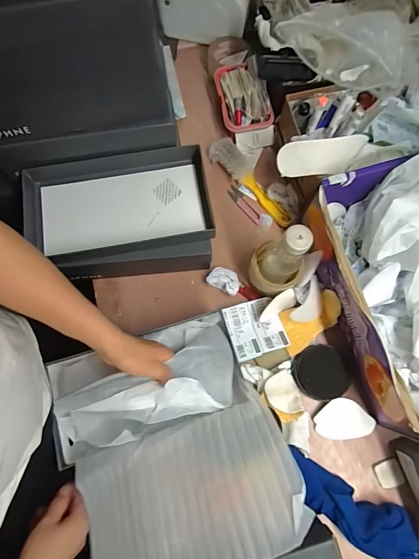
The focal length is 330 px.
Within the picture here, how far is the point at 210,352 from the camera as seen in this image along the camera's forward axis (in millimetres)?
498

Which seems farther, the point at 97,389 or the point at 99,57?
the point at 97,389

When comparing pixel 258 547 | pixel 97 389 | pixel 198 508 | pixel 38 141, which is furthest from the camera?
pixel 38 141

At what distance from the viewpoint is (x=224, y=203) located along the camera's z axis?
68.6cm

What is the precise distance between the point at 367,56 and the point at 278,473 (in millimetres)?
663

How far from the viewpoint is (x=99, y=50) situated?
0.38 m

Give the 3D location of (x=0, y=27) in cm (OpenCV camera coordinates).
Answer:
(-21.3, -25.7, 33.7)

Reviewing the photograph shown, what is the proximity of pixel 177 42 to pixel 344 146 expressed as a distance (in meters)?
0.51

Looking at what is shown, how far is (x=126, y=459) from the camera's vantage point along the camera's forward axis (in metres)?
0.45

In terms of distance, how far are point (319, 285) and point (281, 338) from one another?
0.402 ft

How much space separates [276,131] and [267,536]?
2.238 feet

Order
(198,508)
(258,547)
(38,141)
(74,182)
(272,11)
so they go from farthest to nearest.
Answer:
(272,11)
(74,182)
(38,141)
(198,508)
(258,547)

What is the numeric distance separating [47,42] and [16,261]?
0.793 feet

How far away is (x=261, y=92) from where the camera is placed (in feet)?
2.19

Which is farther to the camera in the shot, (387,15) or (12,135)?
(387,15)

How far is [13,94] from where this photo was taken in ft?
1.36

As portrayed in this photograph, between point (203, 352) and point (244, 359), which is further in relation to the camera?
point (244, 359)

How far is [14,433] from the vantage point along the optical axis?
1.072 feet

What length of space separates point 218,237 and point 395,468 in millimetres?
510

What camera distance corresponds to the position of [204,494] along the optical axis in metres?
0.41

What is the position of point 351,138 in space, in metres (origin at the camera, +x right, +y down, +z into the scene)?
(0.243, -0.242, 0.564)

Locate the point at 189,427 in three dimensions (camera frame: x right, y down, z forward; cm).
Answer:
(-2.9, 21.2, 47.4)

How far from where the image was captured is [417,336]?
48.0 centimetres
